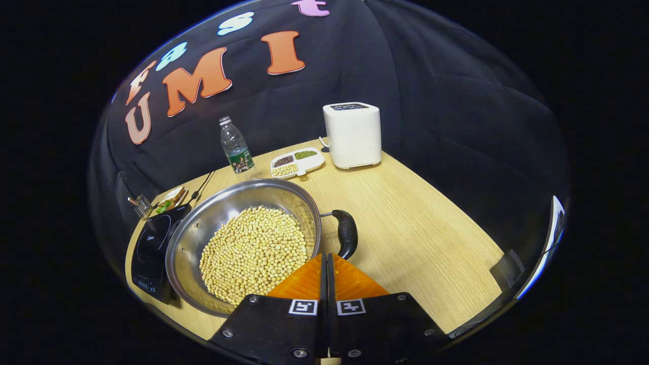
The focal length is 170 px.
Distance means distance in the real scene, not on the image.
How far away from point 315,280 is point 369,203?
0.746ft

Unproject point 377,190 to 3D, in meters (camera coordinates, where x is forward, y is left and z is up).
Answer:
(0.327, -0.110, -0.011)

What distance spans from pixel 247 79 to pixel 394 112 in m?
0.750

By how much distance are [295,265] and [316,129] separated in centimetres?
68.2

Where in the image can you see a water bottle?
(233, 147)

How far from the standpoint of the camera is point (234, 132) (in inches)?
13.30

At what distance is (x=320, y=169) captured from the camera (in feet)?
1.472

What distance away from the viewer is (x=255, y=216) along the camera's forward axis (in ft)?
0.977

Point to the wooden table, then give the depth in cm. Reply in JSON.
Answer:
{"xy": [421, 243], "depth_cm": 20.1}

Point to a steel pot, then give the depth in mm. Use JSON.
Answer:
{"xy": [223, 213], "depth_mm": 295}

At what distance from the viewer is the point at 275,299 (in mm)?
63

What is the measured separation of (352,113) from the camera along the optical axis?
0.315 m

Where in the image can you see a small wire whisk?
(141,205)

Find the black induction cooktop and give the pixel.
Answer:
[152, 243]

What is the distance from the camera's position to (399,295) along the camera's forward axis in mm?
61

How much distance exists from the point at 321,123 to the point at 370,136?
44.3 cm

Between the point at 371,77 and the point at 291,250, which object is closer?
the point at 291,250

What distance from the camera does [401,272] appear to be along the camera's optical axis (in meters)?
0.171

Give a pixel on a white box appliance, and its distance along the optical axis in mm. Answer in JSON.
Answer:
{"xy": [352, 134], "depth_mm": 344}

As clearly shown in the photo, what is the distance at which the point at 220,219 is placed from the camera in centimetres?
28.9

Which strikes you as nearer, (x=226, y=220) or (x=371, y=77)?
(x=226, y=220)

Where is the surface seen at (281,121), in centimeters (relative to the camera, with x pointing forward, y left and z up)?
(66.2, 19.7, 33.1)

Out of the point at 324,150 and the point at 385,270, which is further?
the point at 324,150
